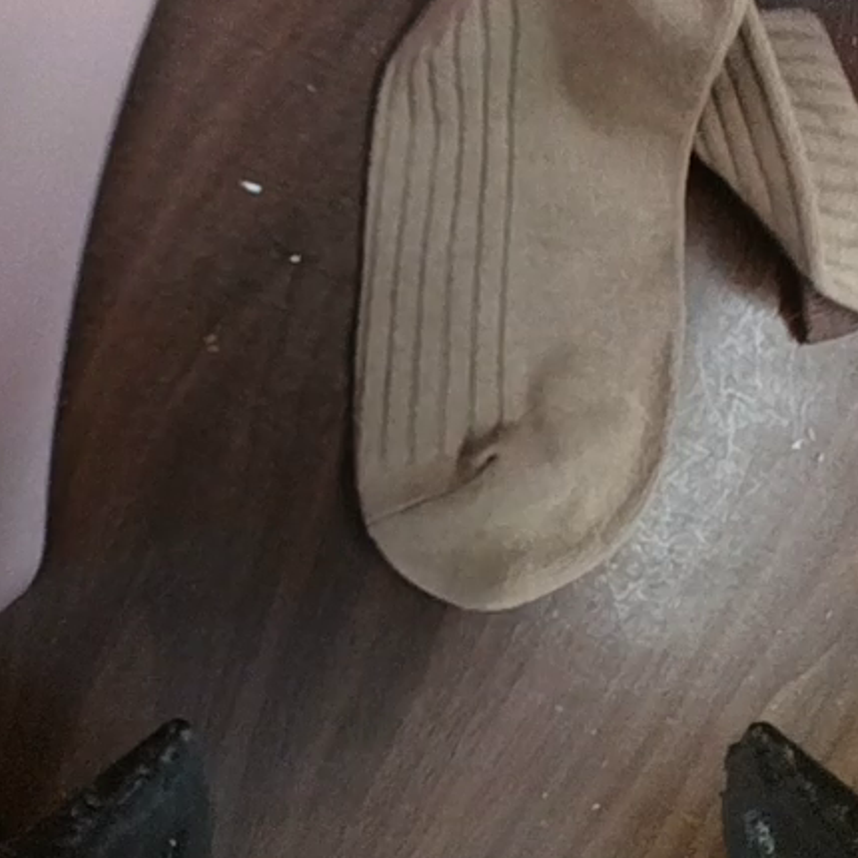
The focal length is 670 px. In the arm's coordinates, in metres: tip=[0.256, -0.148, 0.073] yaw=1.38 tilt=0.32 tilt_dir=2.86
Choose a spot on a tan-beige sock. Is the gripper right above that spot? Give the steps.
Tan-beige sock: pixel (547, 90)
Spot straight below the gripper: (459, 613)
Offset right in the image ≈ 0.020 m
Offset up in the image ≈ 0.123 m
Image right, in the arm's axes = (cos(yaw), sin(yaw)) = (cos(1.38), sin(1.38)) = (0.190, 0.982)
Image up, in the arm's axes = (-sin(yaw), cos(yaw)) = (-0.982, 0.190)
Move = offset right · image right + offset up · image up = 0.020 · (0.190, 0.982) + 0.123 · (-0.982, 0.190) = (-0.117, 0.043) m
Goal = tip + move = (0.256, -0.148) + (-0.117, 0.043) = (0.139, -0.105) m
Length of the move = √((-0.117)² + 0.043²) = 0.125 m
Lined up (within 0.02 m)? 0.125 ≥ 0.02, so no
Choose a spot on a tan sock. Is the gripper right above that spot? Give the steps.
Tan sock: pixel (787, 140)
Spot straight below the gripper: (459, 613)
Offset right in the image ≈ 0.070 m
Offset up in the image ≈ 0.110 m
Image right, in the arm's axes = (cos(yaw), sin(yaw)) = (cos(1.38), sin(1.38)) = (0.190, 0.982)
Image up, in the arm's axes = (-sin(yaw), cos(yaw)) = (-0.982, 0.190)
Move = offset right · image right + offset up · image up = 0.070 · (0.190, 0.982) + 0.110 · (-0.982, 0.190) = (-0.095, 0.090) m
Goal = tip + move = (0.256, -0.148) + (-0.095, 0.090) = (0.161, -0.058) m
Length of the move = √((-0.095)² + 0.090²) = 0.131 m
Lined up (within 0.02 m)? 0.131 ≥ 0.02, so no
